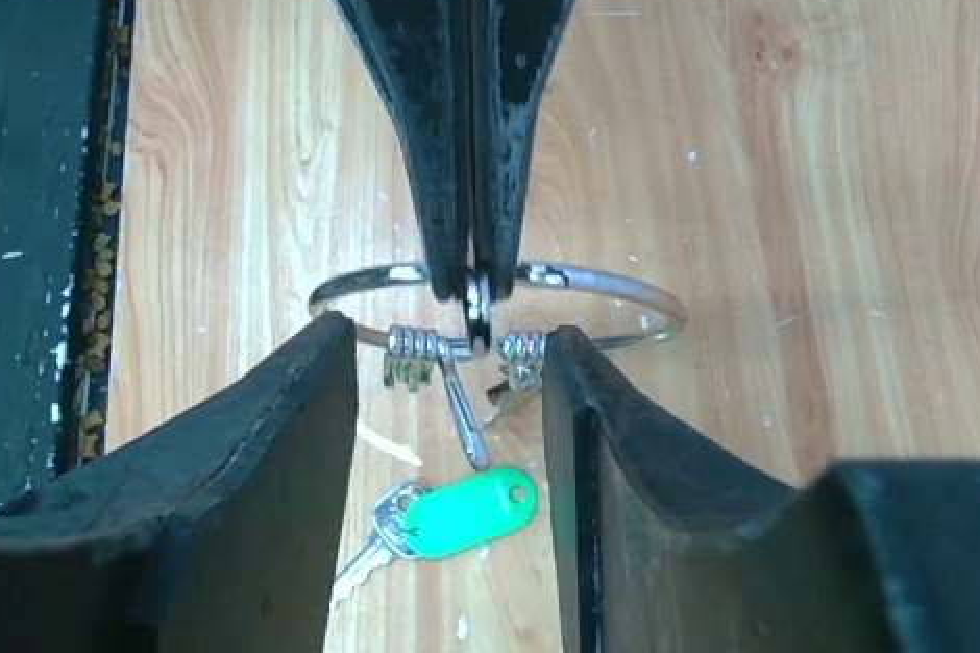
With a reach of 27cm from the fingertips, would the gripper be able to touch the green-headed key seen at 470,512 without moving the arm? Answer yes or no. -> Yes
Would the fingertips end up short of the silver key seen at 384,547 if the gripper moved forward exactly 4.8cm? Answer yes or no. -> No
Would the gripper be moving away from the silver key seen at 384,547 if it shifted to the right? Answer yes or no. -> Yes
